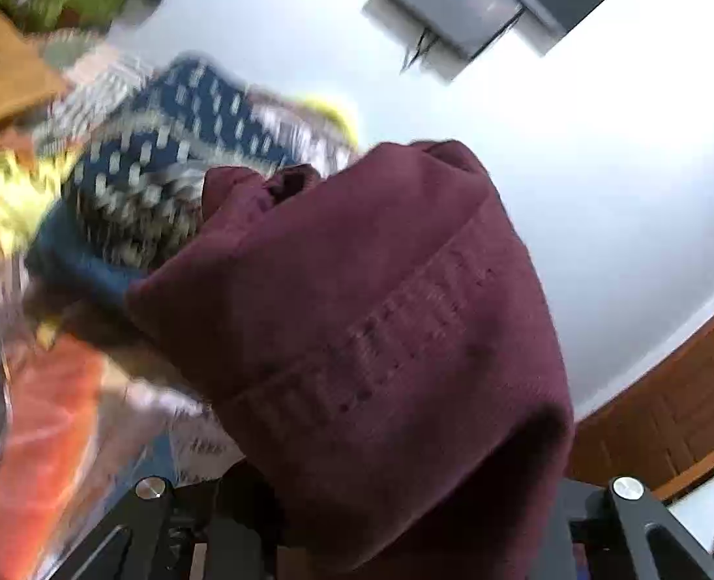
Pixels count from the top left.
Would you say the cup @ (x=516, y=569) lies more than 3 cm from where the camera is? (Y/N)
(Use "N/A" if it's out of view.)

N/A

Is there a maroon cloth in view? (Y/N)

Y.

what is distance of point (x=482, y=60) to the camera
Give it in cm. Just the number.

117.9

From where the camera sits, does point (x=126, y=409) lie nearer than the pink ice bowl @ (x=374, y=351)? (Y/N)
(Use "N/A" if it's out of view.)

N/A

